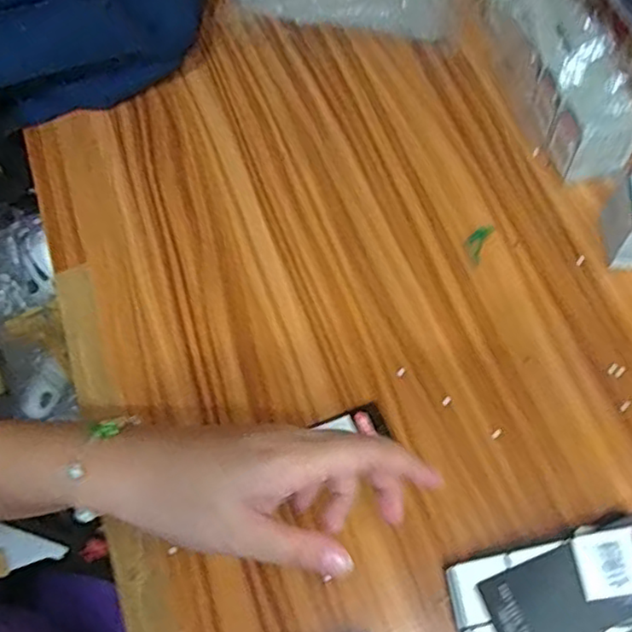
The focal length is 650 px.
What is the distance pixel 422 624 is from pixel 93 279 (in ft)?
1.077

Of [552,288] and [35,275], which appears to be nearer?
[552,288]

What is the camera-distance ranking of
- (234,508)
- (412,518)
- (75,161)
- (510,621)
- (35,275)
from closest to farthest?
1. (234,508)
2. (510,621)
3. (412,518)
4. (75,161)
5. (35,275)

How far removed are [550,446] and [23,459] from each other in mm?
309

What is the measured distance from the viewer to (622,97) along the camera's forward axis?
46.6cm

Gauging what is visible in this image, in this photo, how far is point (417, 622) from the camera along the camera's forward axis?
1.198 ft

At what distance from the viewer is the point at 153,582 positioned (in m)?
0.386

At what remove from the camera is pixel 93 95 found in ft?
1.865

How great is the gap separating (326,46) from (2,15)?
0.253 meters

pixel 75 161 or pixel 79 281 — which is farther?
pixel 75 161

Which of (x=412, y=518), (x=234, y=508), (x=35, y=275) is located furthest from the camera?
(x=35, y=275)

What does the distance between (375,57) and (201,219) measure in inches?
8.72

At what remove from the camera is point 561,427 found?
0.420 metres

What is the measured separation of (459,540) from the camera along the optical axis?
1.264ft

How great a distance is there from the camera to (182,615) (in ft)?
1.228

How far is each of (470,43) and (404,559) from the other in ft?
1.463

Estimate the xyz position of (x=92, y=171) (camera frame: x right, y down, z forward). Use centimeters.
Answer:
(-18.2, -11.6, 56.3)

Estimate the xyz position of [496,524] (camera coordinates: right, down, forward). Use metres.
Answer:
(0.113, 0.130, 0.389)

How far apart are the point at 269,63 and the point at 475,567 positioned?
445 millimetres

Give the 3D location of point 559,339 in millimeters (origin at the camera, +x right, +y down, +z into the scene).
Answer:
(173, 18, 454)

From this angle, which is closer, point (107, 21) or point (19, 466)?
point (19, 466)

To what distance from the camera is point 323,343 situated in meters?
0.462

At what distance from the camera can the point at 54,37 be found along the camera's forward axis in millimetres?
515
